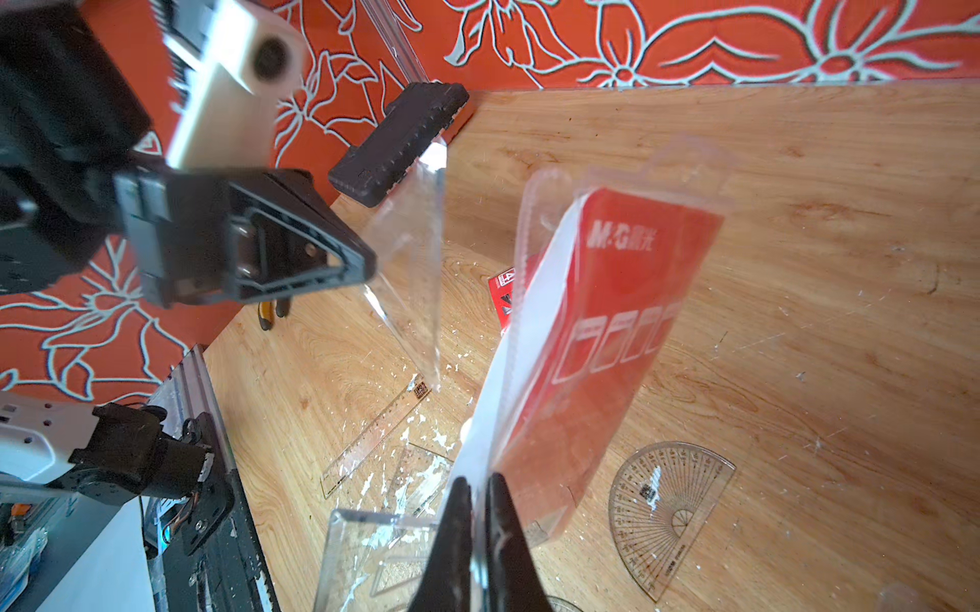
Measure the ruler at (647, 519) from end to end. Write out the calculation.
Physical span ~ 9.2 cm
Edges: (623, 562), (692, 444)
Span in pixels = sqrt((692 - 623)**2 + (562 - 444)**2) = 137 px
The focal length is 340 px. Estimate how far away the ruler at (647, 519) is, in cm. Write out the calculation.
Depth = focal length * physical span / span in pixels = 340 * 9.2 / 137 = 22.8 cm
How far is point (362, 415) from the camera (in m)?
0.408
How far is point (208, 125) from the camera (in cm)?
16.3
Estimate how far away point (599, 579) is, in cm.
23.8
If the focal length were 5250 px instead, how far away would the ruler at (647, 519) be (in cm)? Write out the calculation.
Depth = focal length * physical span / span in pixels = 5250 * 9.2 / 137 = 352.6 cm
